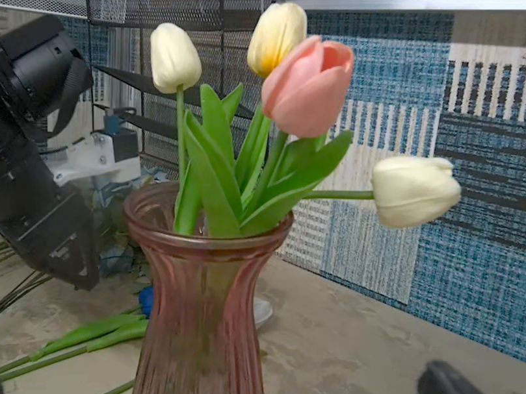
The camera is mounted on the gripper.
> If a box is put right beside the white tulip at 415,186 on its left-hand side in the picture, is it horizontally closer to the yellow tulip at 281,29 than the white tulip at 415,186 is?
Yes.
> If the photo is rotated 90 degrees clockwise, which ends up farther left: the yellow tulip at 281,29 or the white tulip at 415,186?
The white tulip.
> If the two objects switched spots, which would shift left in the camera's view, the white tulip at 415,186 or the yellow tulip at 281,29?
The white tulip.
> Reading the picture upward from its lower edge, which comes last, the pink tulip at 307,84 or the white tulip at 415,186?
The pink tulip.
